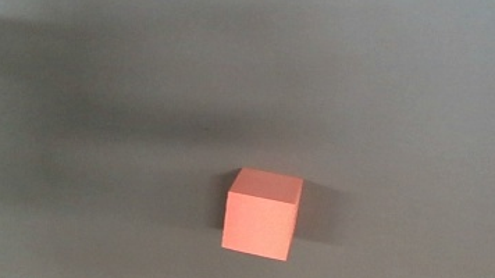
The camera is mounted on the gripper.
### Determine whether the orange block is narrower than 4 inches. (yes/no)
Yes

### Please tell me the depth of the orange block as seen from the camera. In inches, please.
19.2

